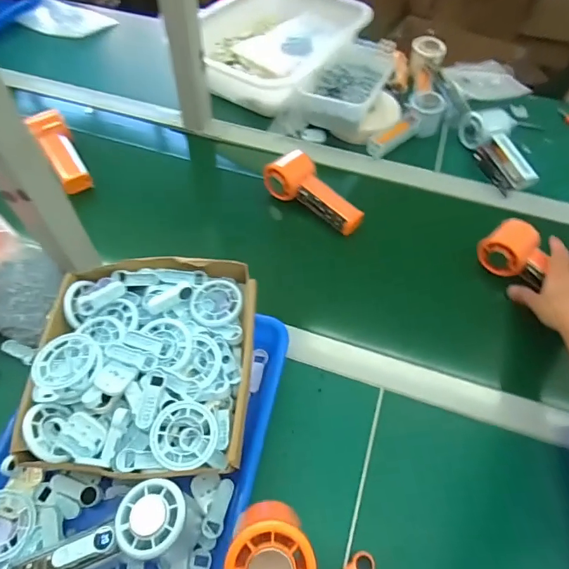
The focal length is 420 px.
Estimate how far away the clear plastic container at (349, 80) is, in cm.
71.8
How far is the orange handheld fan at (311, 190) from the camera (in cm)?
62.0
